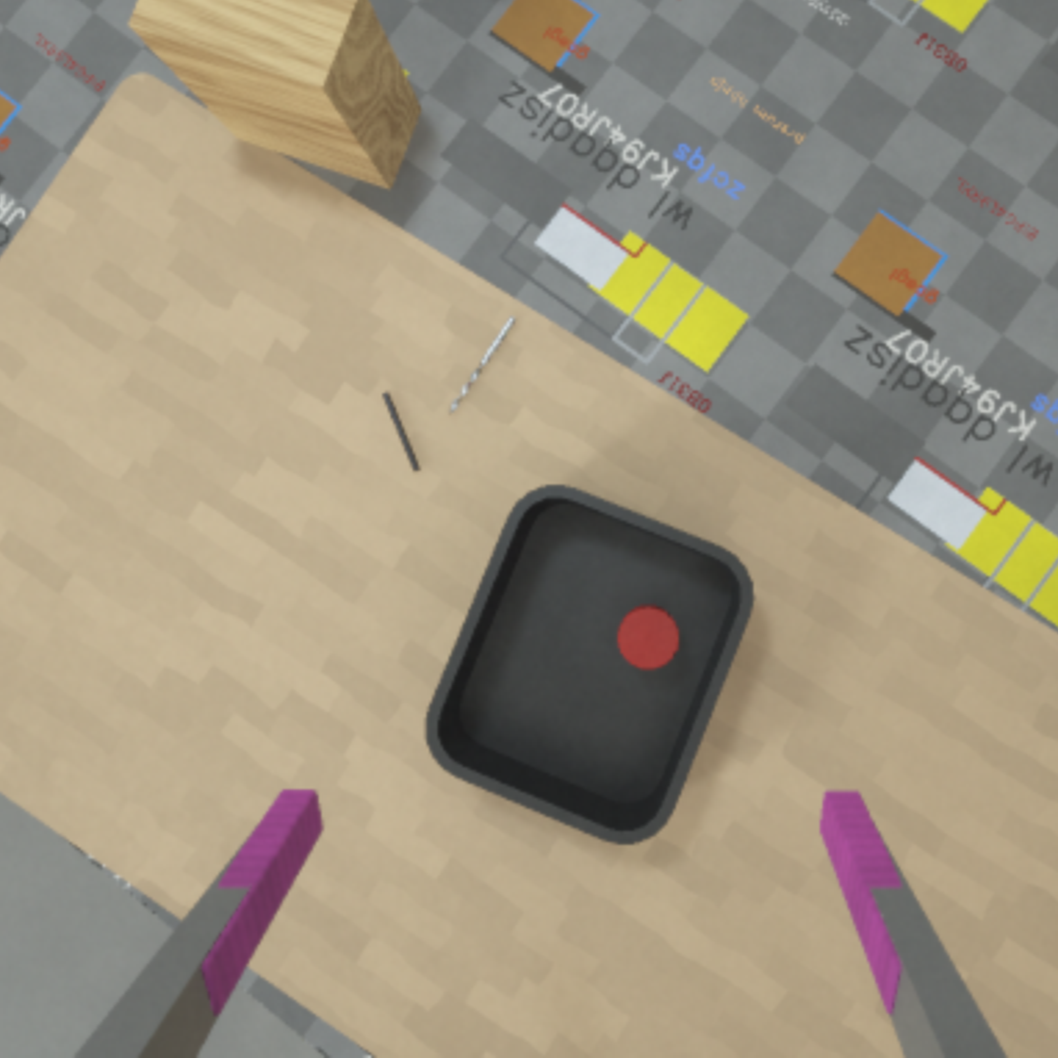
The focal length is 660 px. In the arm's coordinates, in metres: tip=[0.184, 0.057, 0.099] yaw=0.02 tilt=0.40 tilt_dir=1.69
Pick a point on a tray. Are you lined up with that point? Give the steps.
Tray: pixel (569, 674)
Going straight down, the gripper lands at: (610, 687)
Error right in the image ≈ -0.018 m
Error up in the image ≈ 0.005 m
Image right, in the arm's axes = (cos(yaw), sin(yaw)) = (cos(0.02), sin(0.02)) = (1.000, 0.020)
Image up, in the arm's axes = (-sin(yaw), cos(yaw)) = (-0.020, 1.000)
Move = error right × image right + error up × image up = -0.018 × (1.000, 0.020) + 0.005 × (-0.020, 1.000) = (-0.018, 0.005) m
New position = tip + move = (0.184, 0.057) + (-0.018, 0.005) = (0.166, 0.062) m
Length of the move = √((-0.018)² + 0.005²) = 0.019 m
Lined up (within 0.02 m)? 0.019 < 0.02, so yes
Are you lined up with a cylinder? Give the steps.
Cylinder: pixel (649, 638)
Going straight down, the gripper lands at: (610, 687)
Error right in the image ≈ 0.016 m
Error up in the image ≈ 0.024 m
Image right, in the arm's axes = (cos(yaw), sin(yaw)) = (cos(0.02), sin(0.02)) = (1.000, 0.020)
Image up, in the arm's axes = (-sin(yaw), cos(yaw)) = (-0.020, 1.000)
Move = error right × image right + error up × image up = 0.016 × (1.000, 0.020) + 0.024 × (-0.020, 1.000) = (0.016, 0.024) m
New position = tip + move = (0.184, 0.057) + (0.016, 0.024) = (0.200, 0.081) m
Length of the move = √(0.016² + 0.024²) = 0.029 m
Lined up (within 0.02 m)? 0.029 ≥ 0.02, so no
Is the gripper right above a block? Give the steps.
Block: pixel (292, 73)
Going straight down, the gripper lands at: (610, 687)
Error right in the image ≈ -0.117 m
Error up in the image ≈ 0.233 m
Image right, in the arm's axes = (cos(yaw), sin(yaw)) = (cos(0.02), sin(0.02)) = (1.000, 0.020)
Image up, in the arm's axes = (-sin(yaw), cos(yaw)) = (-0.020, 1.000)
Move = error right × image right + error up × image up = -0.117 × (1.000, 0.020) + 0.233 × (-0.020, 1.000) = (-0.122, 0.231) m
New position = tip + move = (0.184, 0.057) + (-0.122, 0.231) = (0.062, 0.288) m
Length of the move = √((-0.122)² + 0.231²) = 0.261 m
Lined up (within 0.02 m)? 0.261 ≥ 0.02, so no
